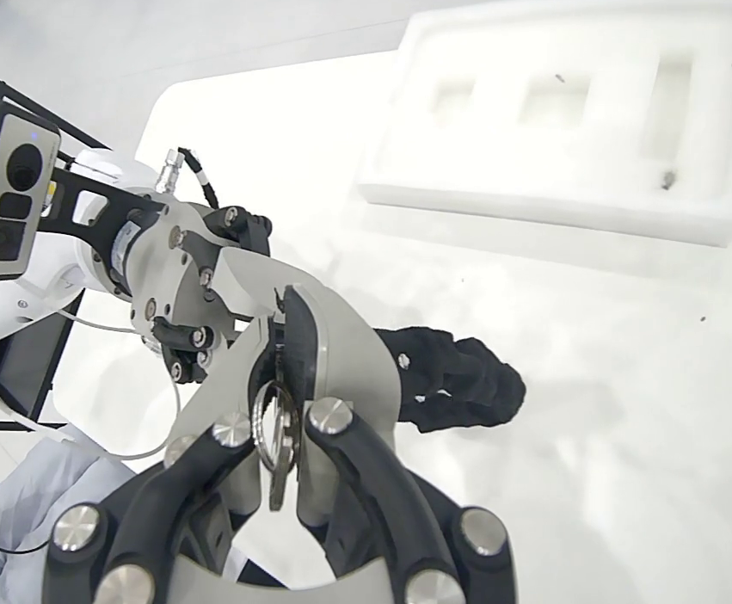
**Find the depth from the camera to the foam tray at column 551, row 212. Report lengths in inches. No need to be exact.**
roughly 14 in

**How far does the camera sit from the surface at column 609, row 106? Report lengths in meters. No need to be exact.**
roughly 0.36 m

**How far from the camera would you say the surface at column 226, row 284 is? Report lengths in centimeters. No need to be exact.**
roughly 15 cm

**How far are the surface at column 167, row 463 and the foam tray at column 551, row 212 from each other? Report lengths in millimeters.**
roughly 366 mm

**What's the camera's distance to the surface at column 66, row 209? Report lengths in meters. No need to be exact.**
roughly 0.19 m

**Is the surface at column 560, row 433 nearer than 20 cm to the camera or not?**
no

